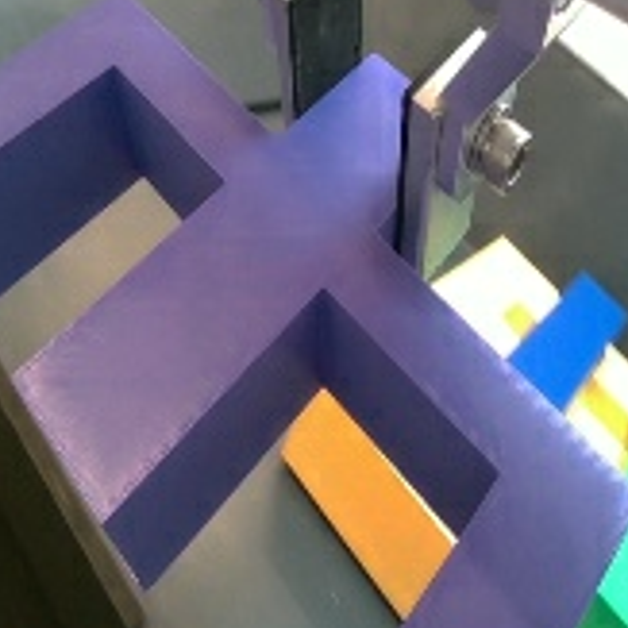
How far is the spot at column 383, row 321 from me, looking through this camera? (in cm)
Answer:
It's roughly 11.6 cm from the lens.
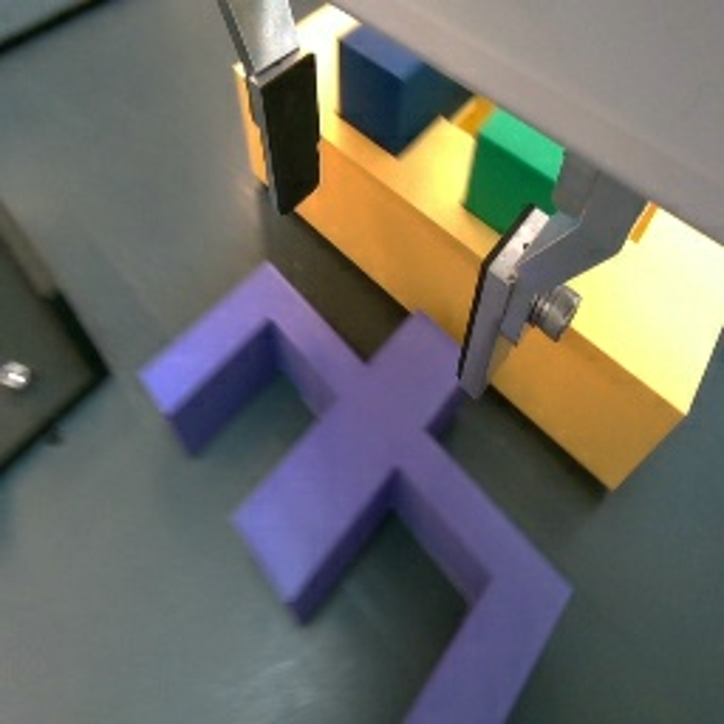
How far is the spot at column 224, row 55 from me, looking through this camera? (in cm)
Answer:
It's roughly 33.8 cm from the lens.
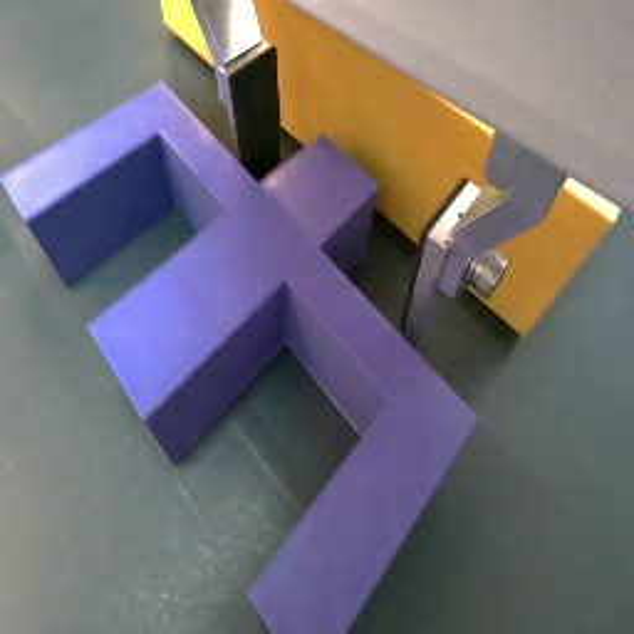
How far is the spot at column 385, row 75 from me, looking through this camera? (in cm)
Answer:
It's roughly 13.8 cm from the lens.
